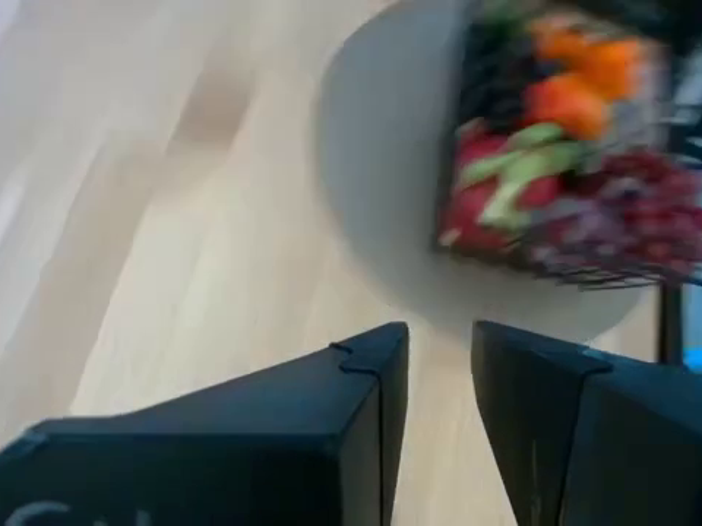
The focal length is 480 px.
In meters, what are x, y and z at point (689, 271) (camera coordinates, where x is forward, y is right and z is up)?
(0.323, 0.248, -0.006)

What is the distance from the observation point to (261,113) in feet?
1.397

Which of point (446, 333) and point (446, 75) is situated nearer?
point (446, 333)

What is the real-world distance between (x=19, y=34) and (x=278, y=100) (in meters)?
0.205

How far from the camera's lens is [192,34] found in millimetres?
436

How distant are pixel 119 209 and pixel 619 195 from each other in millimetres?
384

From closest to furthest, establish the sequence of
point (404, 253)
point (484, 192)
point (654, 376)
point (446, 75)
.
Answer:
point (654, 376), point (484, 192), point (404, 253), point (446, 75)

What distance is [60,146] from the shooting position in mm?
381

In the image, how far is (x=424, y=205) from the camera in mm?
430

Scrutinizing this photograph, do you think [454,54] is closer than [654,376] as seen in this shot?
No

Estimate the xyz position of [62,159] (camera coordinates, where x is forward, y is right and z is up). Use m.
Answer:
(0.378, -0.217, 0.078)

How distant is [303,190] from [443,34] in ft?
0.809

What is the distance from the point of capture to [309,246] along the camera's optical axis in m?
0.397

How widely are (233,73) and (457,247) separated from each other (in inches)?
9.89

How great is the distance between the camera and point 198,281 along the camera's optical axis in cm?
37.0

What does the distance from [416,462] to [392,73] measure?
35.9 centimetres

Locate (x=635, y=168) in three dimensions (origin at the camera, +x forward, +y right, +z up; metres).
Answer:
(0.367, 0.233, 0.077)

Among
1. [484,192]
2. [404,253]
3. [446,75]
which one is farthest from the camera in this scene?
[446,75]

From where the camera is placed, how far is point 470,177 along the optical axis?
32.5 centimetres

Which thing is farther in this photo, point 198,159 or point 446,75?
point 446,75

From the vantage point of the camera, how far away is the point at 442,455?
36.4 centimetres

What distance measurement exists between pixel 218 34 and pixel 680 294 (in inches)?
20.53

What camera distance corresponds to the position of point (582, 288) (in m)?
0.435
